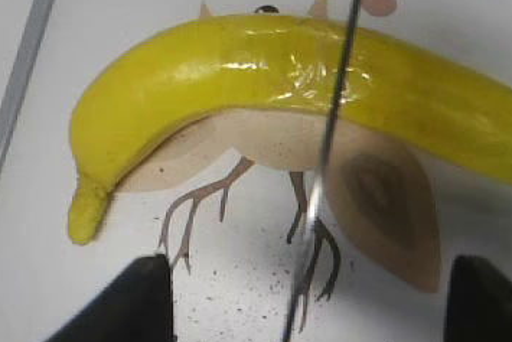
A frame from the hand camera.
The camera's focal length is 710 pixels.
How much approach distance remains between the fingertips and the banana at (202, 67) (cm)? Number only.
13.0

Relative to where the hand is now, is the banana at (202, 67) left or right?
left

